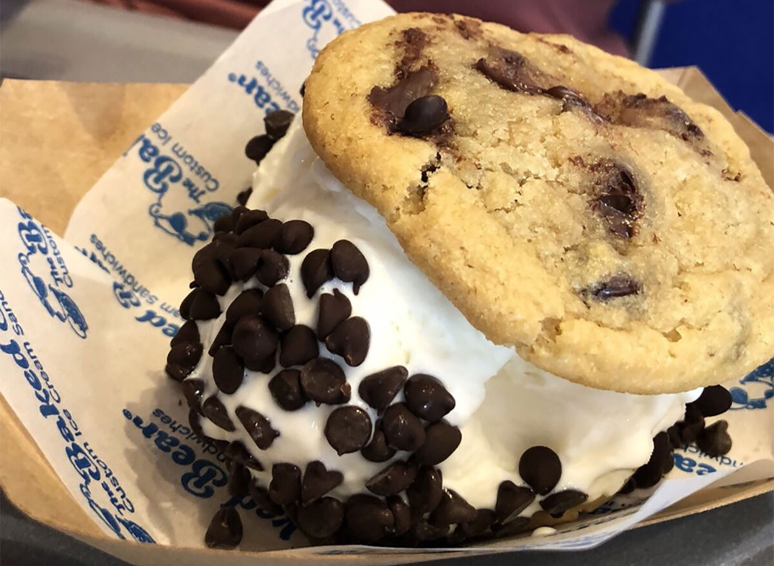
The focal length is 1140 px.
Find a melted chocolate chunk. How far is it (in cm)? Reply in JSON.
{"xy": [511, 71], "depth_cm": 22.6}
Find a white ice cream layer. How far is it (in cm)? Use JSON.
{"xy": [438, 352], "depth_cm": 20.1}
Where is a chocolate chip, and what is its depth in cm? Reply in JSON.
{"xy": [615, 287], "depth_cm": 19.6}
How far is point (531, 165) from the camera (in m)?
0.206
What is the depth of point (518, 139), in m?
0.209
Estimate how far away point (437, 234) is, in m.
0.192
